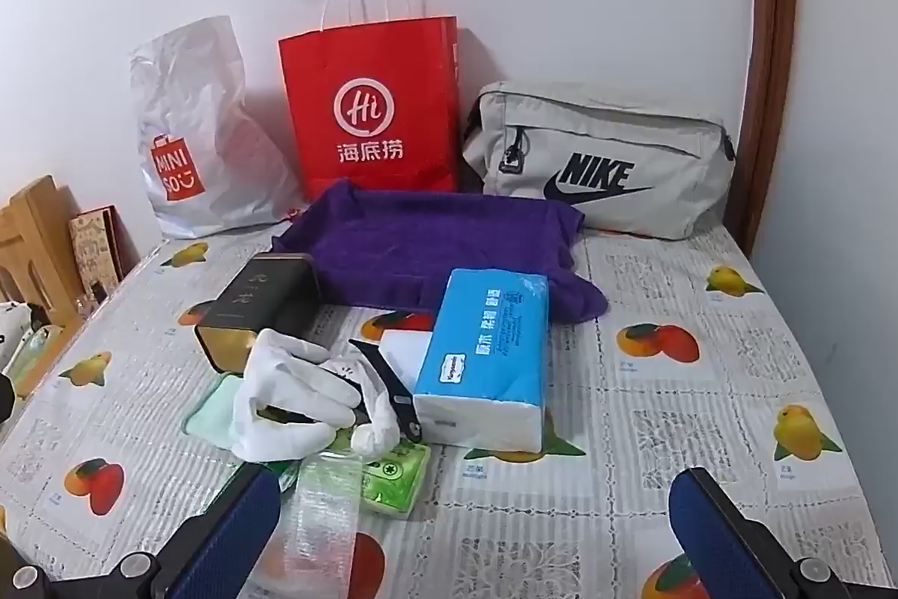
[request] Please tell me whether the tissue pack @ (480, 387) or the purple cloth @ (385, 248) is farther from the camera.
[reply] the purple cloth
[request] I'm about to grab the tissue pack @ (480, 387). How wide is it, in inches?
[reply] approx. 3.4 inches
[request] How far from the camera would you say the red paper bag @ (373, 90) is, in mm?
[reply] approx. 538 millimetres
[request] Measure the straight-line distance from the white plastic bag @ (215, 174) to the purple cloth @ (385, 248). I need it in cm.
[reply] approx. 27.4 centimetres
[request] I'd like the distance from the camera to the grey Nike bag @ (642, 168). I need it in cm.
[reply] approx. 53.5 centimetres
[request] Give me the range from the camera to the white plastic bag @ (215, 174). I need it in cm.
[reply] approx. 53.4 centimetres
